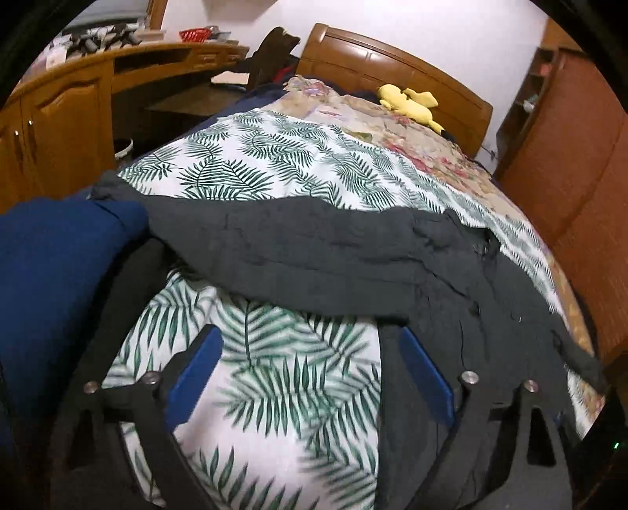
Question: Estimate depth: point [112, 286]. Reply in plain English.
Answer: Around 12.8 centimetres.

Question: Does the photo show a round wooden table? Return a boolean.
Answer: false

